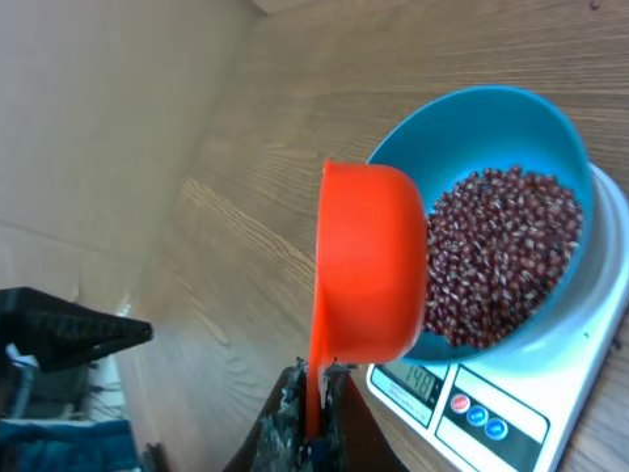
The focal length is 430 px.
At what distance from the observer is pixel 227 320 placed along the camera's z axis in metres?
0.61

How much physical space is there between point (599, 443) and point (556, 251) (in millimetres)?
113

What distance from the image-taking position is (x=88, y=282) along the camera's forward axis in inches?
37.59

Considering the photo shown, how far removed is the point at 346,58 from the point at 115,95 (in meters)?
0.51

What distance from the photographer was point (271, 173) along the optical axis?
0.65 metres

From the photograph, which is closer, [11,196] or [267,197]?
[267,197]

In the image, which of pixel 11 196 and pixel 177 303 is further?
pixel 11 196

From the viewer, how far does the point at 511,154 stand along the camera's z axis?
27.8cm

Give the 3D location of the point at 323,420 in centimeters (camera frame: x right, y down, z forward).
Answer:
(0.2, 3.3, 7.7)

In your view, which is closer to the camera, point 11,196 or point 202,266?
point 202,266

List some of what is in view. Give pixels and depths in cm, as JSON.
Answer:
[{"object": "scoop", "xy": [370, 264], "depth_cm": 10.1}]

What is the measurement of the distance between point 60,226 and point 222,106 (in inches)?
16.36

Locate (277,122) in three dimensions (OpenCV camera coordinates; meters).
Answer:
(-0.060, -0.183, 0.688)

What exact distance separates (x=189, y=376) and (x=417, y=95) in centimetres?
50.6

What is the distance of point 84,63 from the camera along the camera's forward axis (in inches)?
31.65

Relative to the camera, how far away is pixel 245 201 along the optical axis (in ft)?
2.25

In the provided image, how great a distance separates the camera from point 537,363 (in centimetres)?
25.2

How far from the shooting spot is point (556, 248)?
23.7 centimetres
